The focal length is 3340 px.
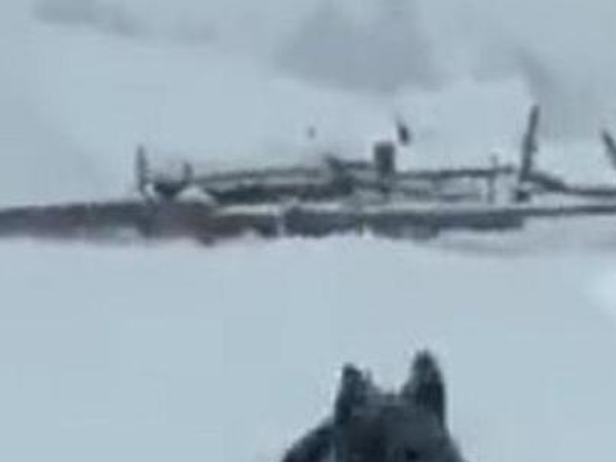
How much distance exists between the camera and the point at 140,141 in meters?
26.3

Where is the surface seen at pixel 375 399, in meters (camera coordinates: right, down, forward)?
(0.14, 0.34, 6.70)

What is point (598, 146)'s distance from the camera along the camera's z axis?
2733 cm

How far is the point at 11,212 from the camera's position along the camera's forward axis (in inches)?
817

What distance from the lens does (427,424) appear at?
6.69 meters

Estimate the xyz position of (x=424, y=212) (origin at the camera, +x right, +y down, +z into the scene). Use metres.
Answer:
(0.74, -0.12, 21.25)

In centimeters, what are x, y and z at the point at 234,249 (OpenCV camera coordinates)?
(-42, 11, 1902)

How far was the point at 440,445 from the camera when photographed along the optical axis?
6.66 meters

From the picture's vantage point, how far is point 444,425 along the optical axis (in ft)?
22.4

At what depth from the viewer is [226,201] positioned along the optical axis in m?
22.6

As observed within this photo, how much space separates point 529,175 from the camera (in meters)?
23.2

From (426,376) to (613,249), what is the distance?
47.4 ft

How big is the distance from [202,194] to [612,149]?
9.18ft

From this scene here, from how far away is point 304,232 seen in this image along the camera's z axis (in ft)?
67.3
